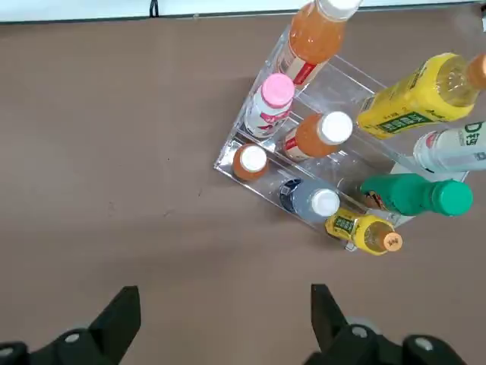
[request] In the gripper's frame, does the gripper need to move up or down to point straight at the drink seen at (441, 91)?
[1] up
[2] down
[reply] [1] up
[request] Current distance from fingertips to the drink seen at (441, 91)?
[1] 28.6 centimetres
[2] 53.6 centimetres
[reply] [1] 28.6 centimetres
